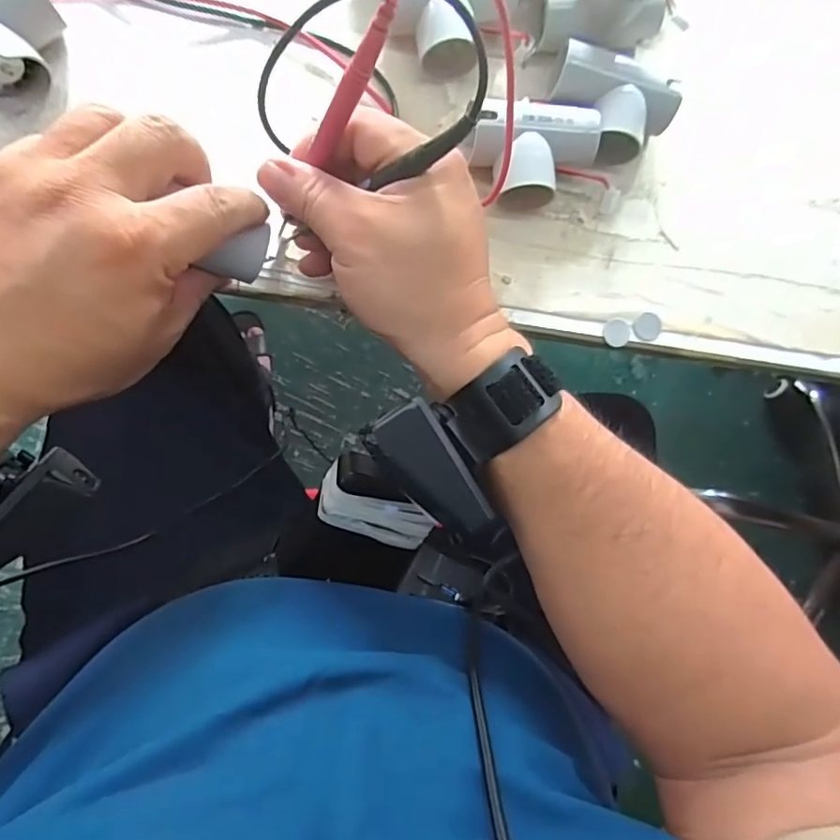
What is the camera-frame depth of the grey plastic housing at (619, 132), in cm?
34.0
